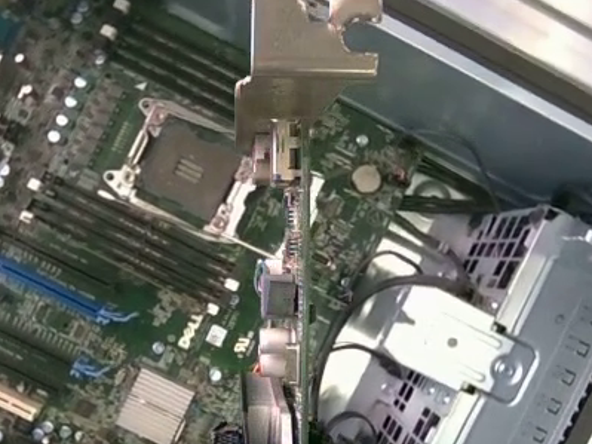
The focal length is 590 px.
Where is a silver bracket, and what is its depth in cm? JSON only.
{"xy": [442, 337], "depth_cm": 33.7}
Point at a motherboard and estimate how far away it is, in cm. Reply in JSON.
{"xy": [76, 315], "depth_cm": 40.8}
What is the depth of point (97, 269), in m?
0.406
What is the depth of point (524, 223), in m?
0.361
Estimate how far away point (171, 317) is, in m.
0.410
